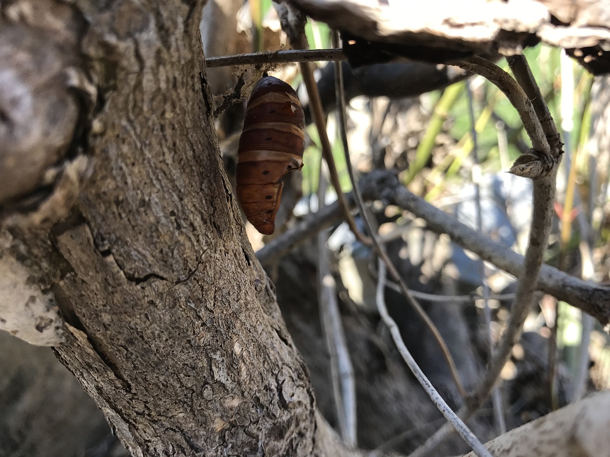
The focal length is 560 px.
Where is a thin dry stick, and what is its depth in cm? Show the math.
Location: (372, 229)
Opposite edges: (333, 34), (464, 396)
Span in pixels = √((464 − 333)² + (396 − 34)²) = 385 px
Actual span ≈ 9.0 cm
Depth = focal length × actual span / span in pixels = 560 × 9.0 / 385 = 13.1 cm
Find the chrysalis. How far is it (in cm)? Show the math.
Location: (268, 150)
Opposite edges: (257, 229), (279, 79)
Span in pixels = √((279 − 257)² + (229 − 79)²) = 152 px
Actual span ≈ 2.5 cm
Depth = focal length × actual span / span in pixels = 560 × 2.5 / 152 = 9.2 cm
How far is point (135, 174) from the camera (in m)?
0.065
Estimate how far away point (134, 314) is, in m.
0.072
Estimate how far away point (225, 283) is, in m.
0.078
